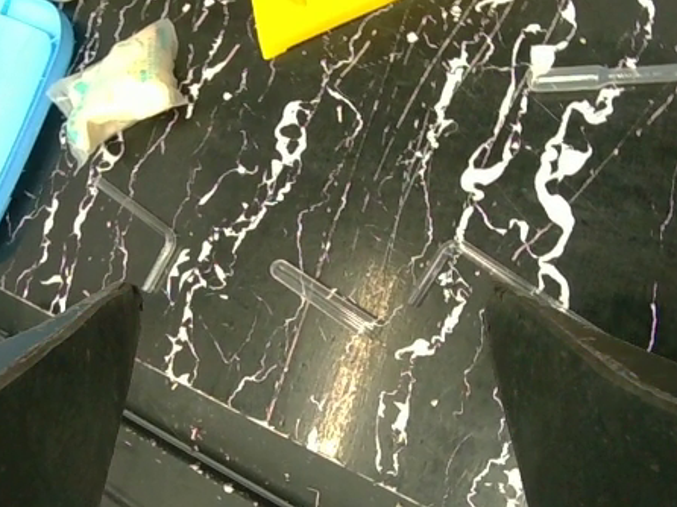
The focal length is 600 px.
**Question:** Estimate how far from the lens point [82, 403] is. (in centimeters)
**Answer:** 11.3cm

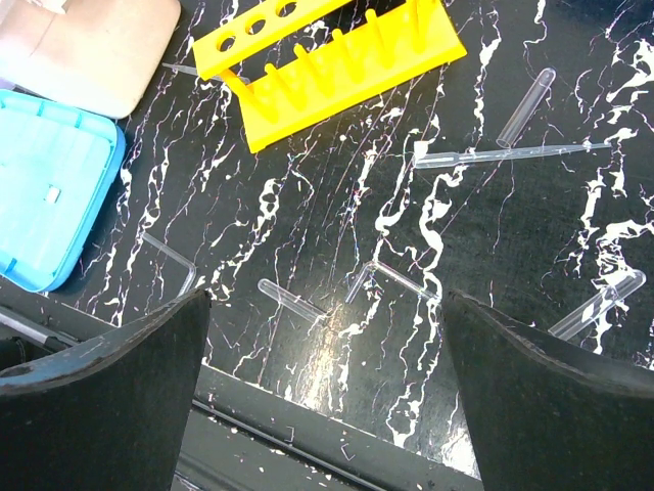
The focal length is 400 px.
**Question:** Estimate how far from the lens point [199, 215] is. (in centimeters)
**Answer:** 44.6cm

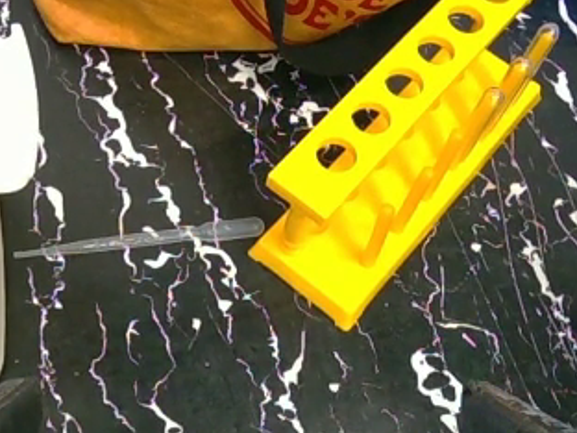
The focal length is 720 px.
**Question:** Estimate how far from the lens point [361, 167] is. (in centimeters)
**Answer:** 38.7cm

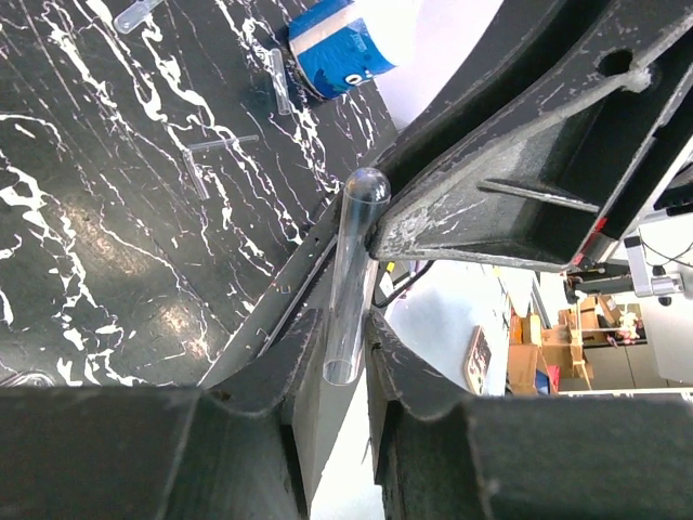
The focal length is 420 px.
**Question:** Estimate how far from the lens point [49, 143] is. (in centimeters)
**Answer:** 26.4cm

